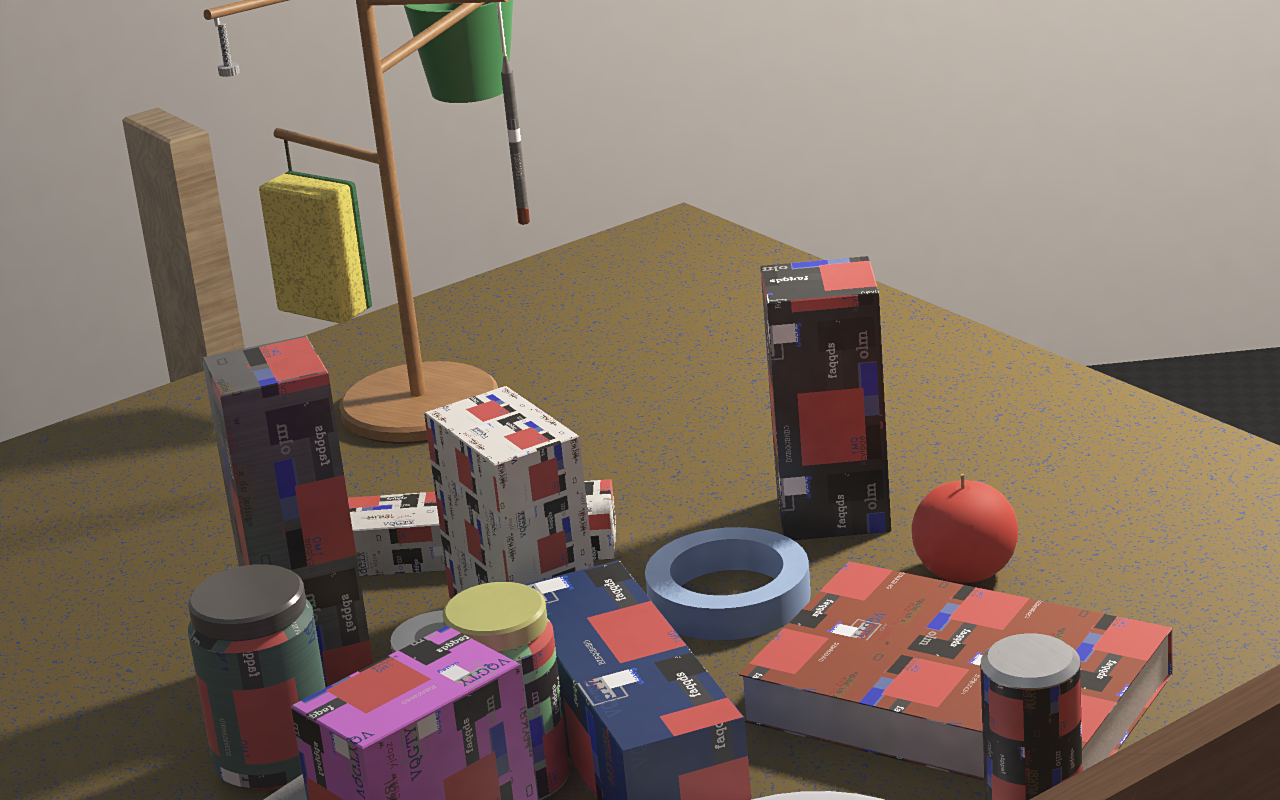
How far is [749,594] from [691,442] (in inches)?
11.00

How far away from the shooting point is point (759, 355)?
207.7 cm

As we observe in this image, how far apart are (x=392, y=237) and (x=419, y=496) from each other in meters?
0.245

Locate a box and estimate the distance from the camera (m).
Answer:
(827,397), 1.749 m

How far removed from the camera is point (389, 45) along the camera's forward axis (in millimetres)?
3820

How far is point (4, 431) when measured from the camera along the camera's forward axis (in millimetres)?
4063

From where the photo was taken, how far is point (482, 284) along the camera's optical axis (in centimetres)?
226.1

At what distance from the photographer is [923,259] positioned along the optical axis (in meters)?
4.003

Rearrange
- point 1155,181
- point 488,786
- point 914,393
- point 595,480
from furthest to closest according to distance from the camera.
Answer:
point 1155,181
point 914,393
point 595,480
point 488,786

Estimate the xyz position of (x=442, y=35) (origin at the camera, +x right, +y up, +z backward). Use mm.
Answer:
(-156, 288, -2039)

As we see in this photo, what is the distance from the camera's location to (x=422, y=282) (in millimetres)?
3985

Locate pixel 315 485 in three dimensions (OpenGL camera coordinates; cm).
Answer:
(-20.2, -5.3, -161.2)

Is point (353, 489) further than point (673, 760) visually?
Yes

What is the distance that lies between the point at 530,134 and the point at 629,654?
2.417 meters

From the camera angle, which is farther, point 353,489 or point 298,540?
point 353,489

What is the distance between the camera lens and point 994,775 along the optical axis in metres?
1.399

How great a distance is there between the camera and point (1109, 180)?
3.960 meters

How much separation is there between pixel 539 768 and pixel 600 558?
0.976ft
